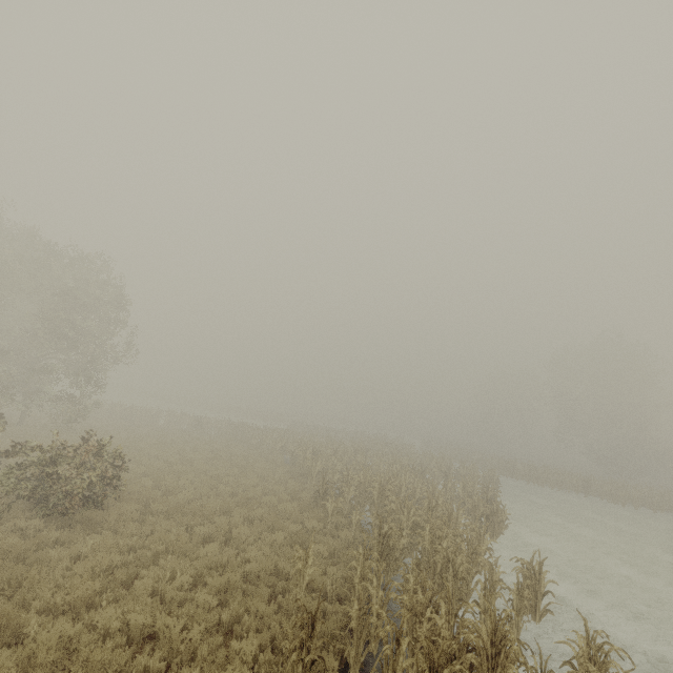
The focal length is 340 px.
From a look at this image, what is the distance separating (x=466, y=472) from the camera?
26.1 meters

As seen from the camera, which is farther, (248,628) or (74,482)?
(74,482)

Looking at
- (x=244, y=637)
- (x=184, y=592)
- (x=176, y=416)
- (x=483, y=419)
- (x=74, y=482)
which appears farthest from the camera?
(x=483, y=419)

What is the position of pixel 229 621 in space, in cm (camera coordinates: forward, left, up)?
(692, 219, -587)

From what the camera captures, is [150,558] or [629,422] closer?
[150,558]

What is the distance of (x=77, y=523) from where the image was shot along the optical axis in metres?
9.77

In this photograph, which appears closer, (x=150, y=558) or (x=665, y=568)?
(x=150, y=558)

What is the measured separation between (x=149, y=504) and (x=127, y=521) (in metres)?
2.45

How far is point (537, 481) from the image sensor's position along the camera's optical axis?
32.2 m

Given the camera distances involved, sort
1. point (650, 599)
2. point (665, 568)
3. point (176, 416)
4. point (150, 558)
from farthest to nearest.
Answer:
point (176, 416), point (665, 568), point (650, 599), point (150, 558)

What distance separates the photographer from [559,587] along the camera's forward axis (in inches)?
461

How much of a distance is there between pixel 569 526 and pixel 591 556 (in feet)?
16.6

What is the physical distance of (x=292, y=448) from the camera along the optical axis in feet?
86.8

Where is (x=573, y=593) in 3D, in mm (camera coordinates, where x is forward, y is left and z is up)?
(11414, -8043, -8721)

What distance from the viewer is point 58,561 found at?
26.4 ft

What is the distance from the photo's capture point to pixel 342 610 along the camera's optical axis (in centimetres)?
750

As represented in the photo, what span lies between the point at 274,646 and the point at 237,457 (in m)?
16.4

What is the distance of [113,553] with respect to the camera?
27.0ft

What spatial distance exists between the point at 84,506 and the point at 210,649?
7350 mm
